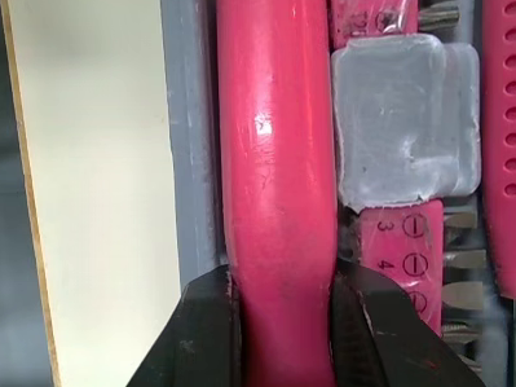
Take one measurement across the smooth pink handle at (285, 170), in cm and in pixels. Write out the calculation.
Physical size ≈ 2.0 cm
Edges: (223, 174), (334, 168)
Size in pixels = √((334 - 223)² + (174 - 168)²) = 111 px
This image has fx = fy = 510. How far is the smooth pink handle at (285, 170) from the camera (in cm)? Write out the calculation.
Depth = focal length · physical size / size in pixels = 510 · 2.0 / 111 = 9.2 cm
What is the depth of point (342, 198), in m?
0.096
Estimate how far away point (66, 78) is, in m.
0.126
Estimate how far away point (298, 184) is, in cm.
8.5
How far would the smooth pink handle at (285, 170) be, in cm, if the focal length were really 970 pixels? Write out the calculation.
Depth = focal length · physical size / size in pixels = 970 · 2.0 / 111 = 17.5 cm
